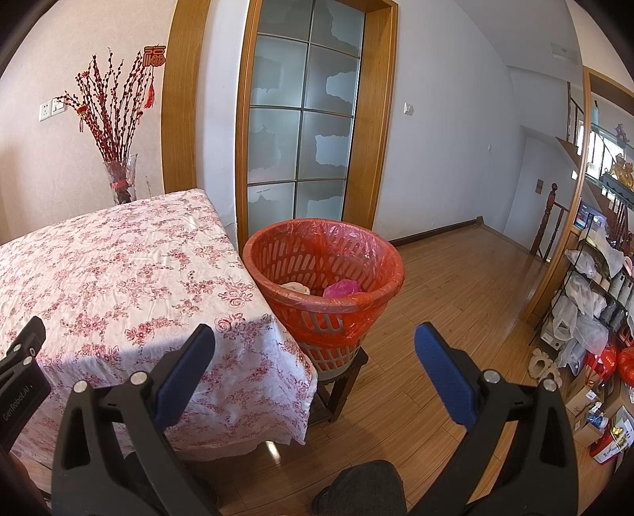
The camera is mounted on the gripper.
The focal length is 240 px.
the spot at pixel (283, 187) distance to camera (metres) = 1.7
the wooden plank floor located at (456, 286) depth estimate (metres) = 1.7
